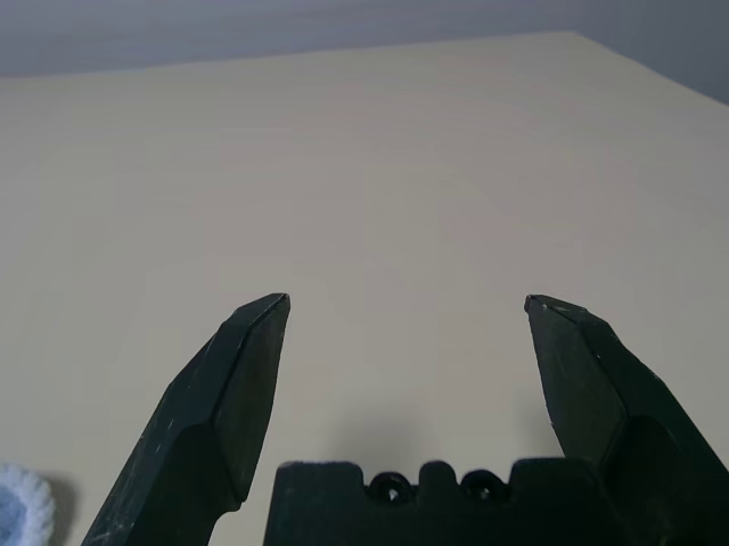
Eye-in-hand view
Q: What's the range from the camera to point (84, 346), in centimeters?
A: 22.7 cm
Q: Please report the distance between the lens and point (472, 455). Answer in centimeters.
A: 16.7 cm
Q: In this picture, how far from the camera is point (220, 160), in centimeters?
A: 41.8 cm
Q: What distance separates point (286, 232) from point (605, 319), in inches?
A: 7.8 in
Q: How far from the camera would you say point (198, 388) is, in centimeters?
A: 8.1 cm
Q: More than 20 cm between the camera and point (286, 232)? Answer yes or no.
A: Yes
